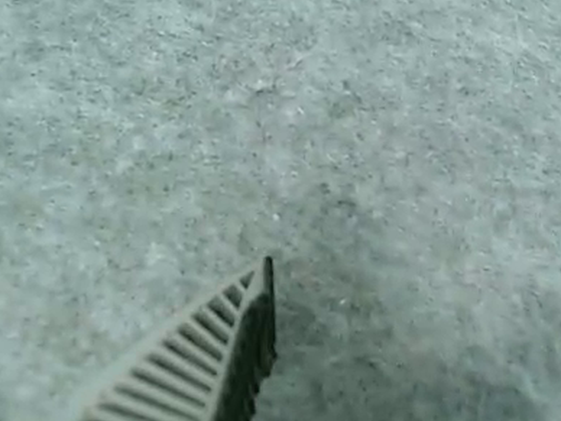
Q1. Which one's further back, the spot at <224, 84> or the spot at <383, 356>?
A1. the spot at <224, 84>

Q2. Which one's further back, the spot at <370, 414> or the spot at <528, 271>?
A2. the spot at <528, 271>

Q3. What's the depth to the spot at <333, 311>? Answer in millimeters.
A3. around 183 mm

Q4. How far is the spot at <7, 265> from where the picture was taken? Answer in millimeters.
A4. around 167 mm

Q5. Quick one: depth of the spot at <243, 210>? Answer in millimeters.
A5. around 192 mm

